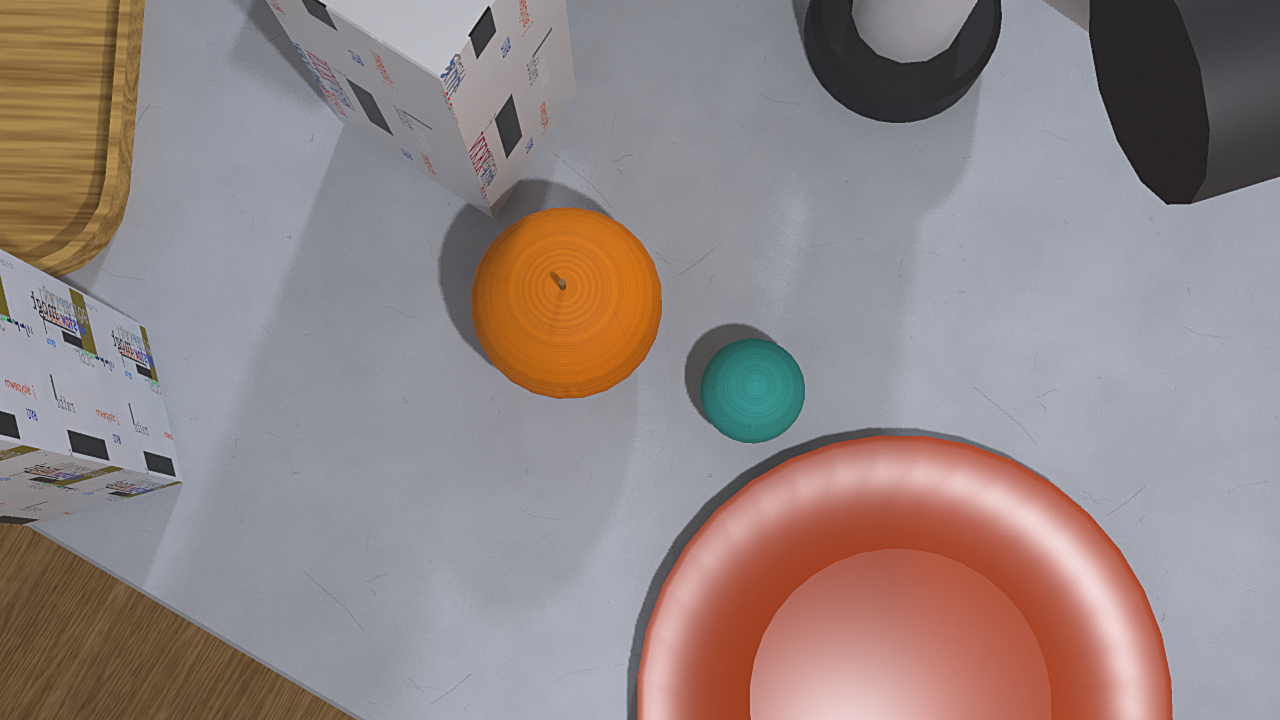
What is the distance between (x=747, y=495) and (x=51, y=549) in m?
0.815

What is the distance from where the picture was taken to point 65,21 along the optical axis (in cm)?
71.0

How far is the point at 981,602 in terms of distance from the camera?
0.676 meters

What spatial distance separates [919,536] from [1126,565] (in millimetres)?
84

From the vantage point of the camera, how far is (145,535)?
683 mm

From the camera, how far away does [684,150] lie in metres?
0.706

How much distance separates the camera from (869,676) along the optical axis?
672 millimetres

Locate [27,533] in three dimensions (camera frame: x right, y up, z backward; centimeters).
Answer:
(-48.5, -13.7, -130.2)

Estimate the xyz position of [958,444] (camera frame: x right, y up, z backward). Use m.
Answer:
(0.131, -0.035, -0.674)

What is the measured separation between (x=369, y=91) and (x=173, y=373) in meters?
0.170

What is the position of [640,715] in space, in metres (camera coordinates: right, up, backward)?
(0.000, -0.142, -0.659)

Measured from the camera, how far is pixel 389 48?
0.512m

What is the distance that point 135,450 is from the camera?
0.627 meters

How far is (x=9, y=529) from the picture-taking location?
4.272ft

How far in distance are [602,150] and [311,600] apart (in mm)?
225

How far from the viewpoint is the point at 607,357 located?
2.083 ft

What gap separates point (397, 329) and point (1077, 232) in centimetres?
29.2

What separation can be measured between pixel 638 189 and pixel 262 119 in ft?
0.540
